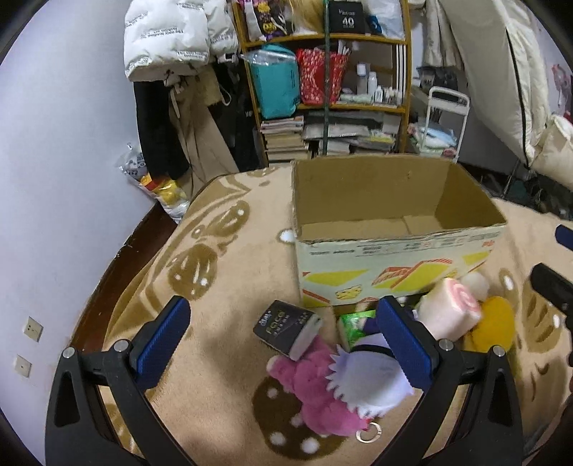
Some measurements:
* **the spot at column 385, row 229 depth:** 12.4 inches
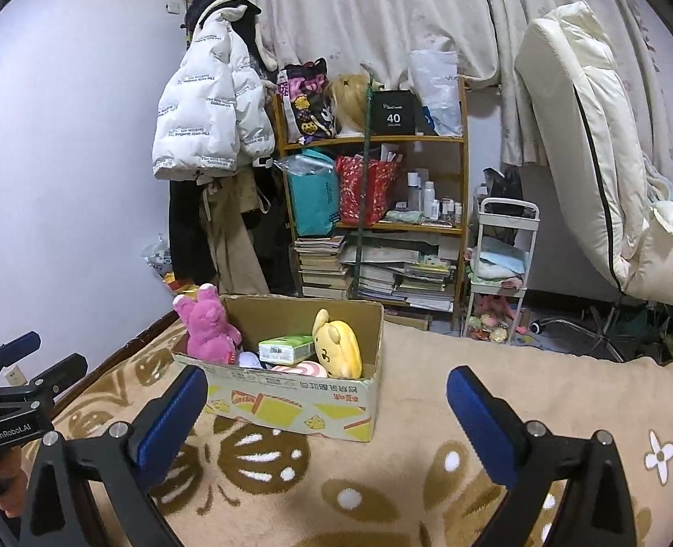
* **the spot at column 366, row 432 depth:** 11.3 inches
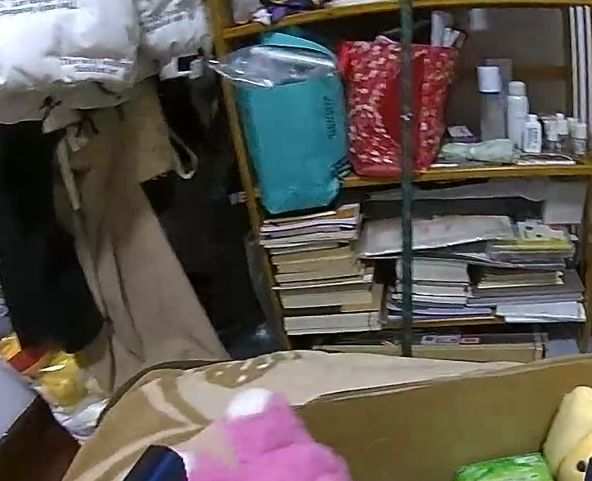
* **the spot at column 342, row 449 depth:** 10.0 inches
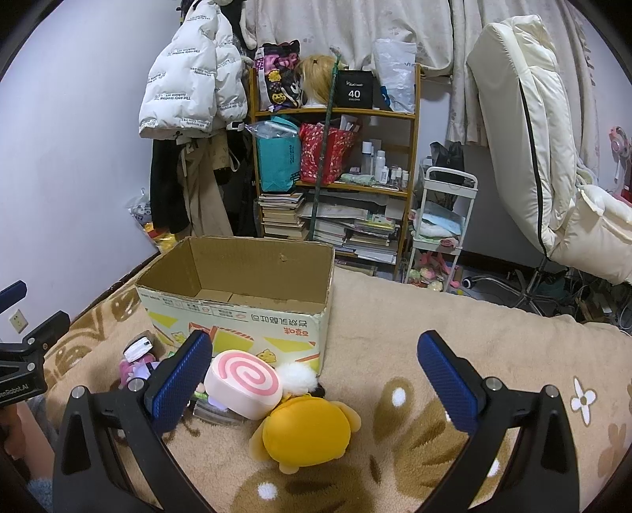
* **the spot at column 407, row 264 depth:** 43.0 inches
